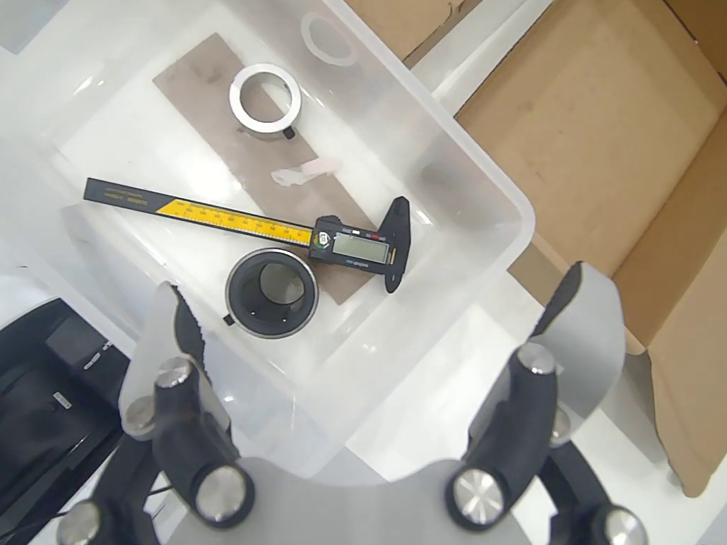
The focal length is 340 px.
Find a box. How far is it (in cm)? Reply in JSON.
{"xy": [32, 94], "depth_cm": 22.4}
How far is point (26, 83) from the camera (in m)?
0.218
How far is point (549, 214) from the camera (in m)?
0.288
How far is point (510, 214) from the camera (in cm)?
18.8
